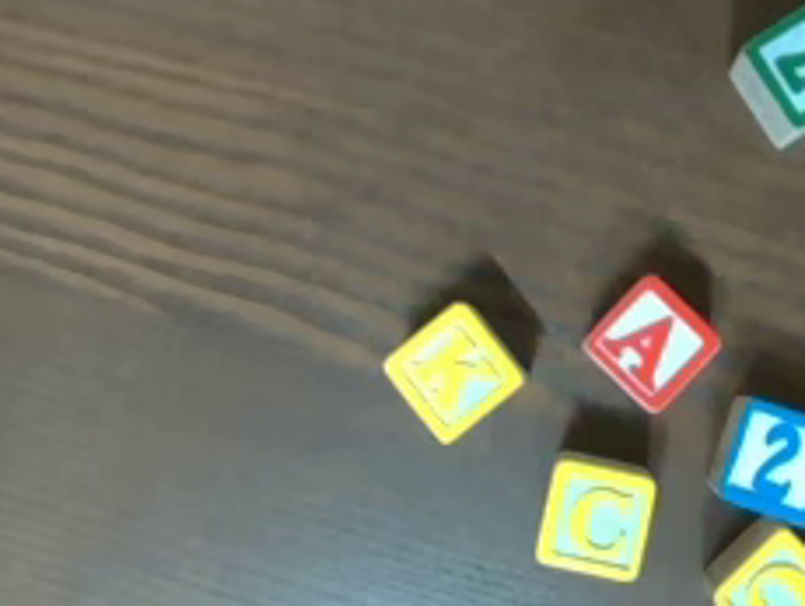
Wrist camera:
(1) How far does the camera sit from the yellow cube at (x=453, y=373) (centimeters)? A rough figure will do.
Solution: Roughly 33 centimeters
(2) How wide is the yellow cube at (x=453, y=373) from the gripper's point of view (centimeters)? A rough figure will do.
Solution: Roughly 3 centimeters
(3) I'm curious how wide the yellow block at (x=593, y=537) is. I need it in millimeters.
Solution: Roughly 29 millimeters
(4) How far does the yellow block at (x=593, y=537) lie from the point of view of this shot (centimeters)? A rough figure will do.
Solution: Roughly 32 centimeters
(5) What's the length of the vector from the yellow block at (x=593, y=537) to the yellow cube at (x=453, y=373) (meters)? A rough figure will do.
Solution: Roughly 0.06 meters
